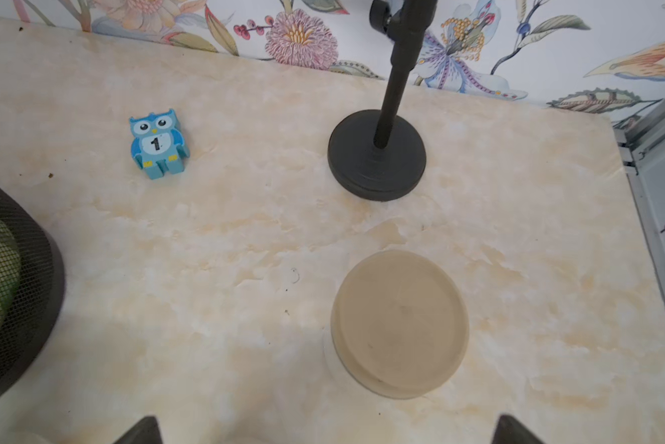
Prompt: For this frame, decide whether the end effector is aligned with the microphone stand located at (x=377, y=156) to within 4 cm. Answer in JSON.
Response: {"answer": false}

Prompt: How much lateral travel brings the tool tip in line with the beige-lidded jar located at (x=400, y=323), in centimeters? Answer in JSON. Positive means left.
Response: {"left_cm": -4.3}

Prompt: In gripper-forward terms, how far away is the microphone stand located at (x=377, y=156) from the tips, in centimeters? Answer in JSON.
Response: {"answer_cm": 31.7}

Prompt: The beige-lidded jar located at (x=400, y=323): how far in front of the fingers, along the direction the hand points, in centimeters? Answer in JSON.
Response: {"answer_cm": 9.9}

